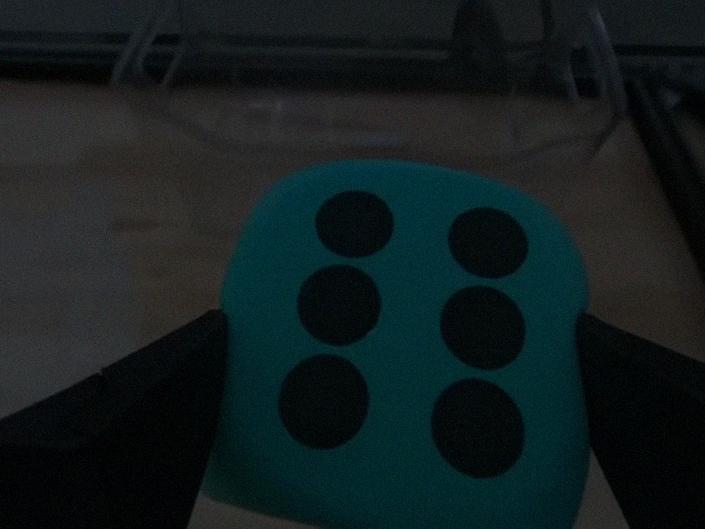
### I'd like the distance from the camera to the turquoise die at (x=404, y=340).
Around 100 mm.

